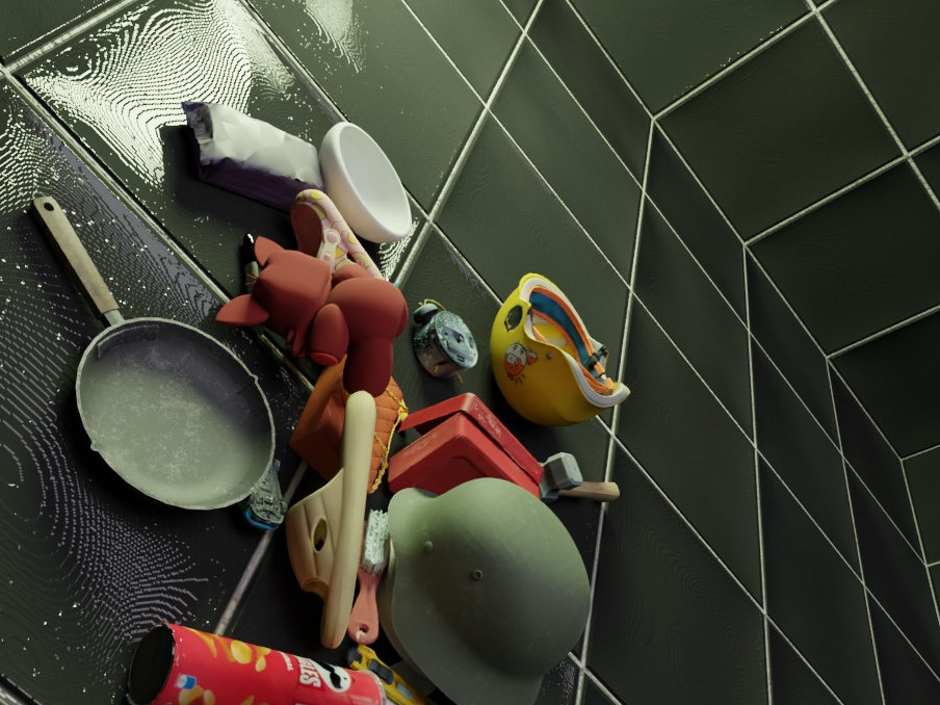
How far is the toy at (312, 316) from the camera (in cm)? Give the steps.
Edge pixels: (232, 298), (390, 381)
Actual size parallel to the image plane ≈ 20.0 cm
Size in the image = sqrt((390 - 232)^2 + (381 - 298)^2) = 178 px
Focal length ≈ 950 px
Depth = focal length * actual size / size in the image = 950 * 20.0 / 178 = 106.7 cm
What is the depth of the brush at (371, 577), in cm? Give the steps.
Edge pixels: (383, 510), (361, 644)
Actual size parallel to the image plane ≈ 14.1 cm
Size in the image = sqrt((383 - 361)^2 + (644 - 510)^2) = 136 px
Depth = focal length * actual size / size in the image = 950 * 14.1 / 136 = 98.5 cm
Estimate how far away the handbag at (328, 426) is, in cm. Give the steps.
Edge pixels: (347, 356), (300, 457)
Actual size parallel to the image plane ≈ 12.9 cm
Size in the image = sqrt((347 - 300)^2 + (457 - 356)^2) = 111 px
Depth = focal length * actual size / size in the image = 950 * 12.9 / 111 = 110.4 cm
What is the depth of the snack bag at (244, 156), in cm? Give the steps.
Edge pixels: (188, 127), (322, 178)
Actual size parallel to the image plane ≈ 17.7 cm
Size in the image = sqrt((322 - 188)^2 + (178 - 127)^2) = 143 px
Depth = focal length * actual size / size in the image = 950 * 17.7 / 143 = 117.6 cm
